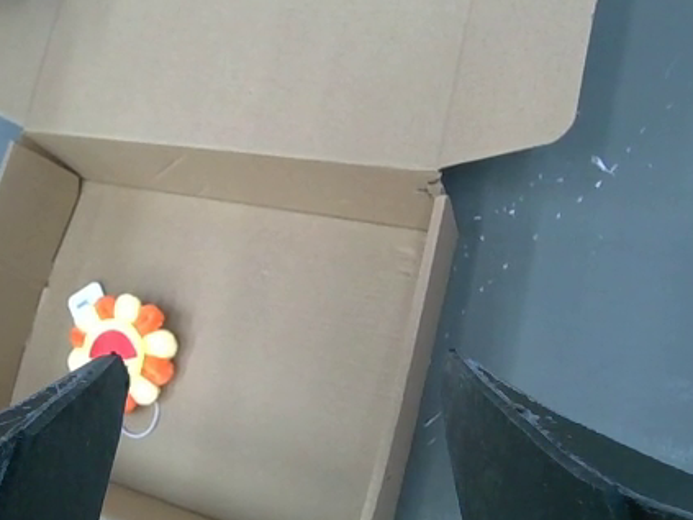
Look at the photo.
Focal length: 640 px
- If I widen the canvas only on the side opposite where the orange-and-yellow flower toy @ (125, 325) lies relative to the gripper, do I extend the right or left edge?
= right
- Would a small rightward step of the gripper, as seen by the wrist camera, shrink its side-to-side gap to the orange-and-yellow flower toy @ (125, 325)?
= no
